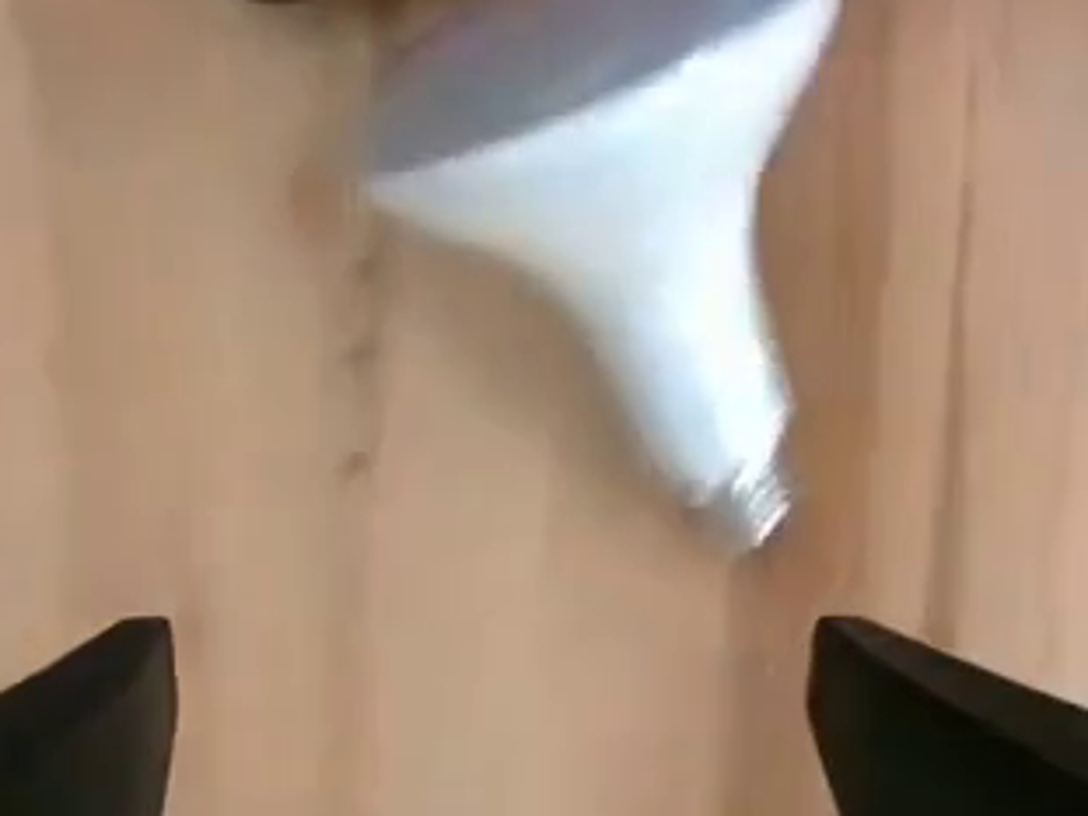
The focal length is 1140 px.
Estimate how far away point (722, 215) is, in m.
0.194
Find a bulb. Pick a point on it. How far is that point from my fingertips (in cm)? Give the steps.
Where the fingertips would meet: at (506, 666), depth ≈ 10.9 cm
Bulb: at (585, 110), depth ≈ 16.9 cm
Ahead = object depth − fingertip depth = 16.9 − 10.9 = 6.0 cm
Right of the fingertips ≈ 1.8 cm
Down from the fingertips ≈ -7.3 cm
Straight-line distance = √(ahead² + right² + down²) = √(6.0² + 1.8² + (-7.3)²) = 9.6 cm
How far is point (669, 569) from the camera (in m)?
0.266
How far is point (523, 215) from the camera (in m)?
0.181
